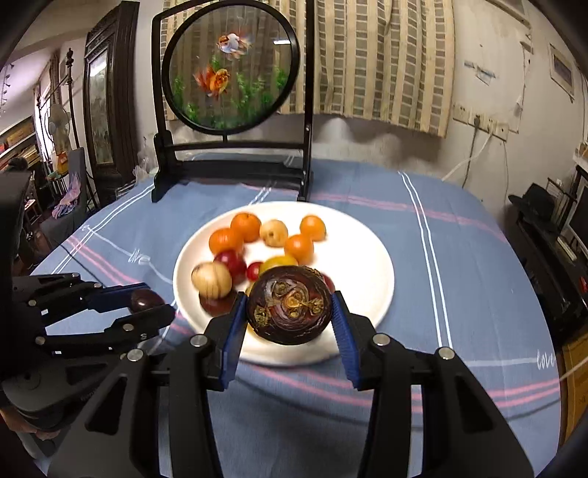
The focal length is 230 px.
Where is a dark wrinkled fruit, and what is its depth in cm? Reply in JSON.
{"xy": [289, 304], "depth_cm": 10.4}
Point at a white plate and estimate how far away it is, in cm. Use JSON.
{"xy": [352, 256], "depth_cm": 29.1}
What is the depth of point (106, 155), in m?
1.148
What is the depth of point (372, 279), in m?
0.248
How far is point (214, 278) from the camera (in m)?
0.198
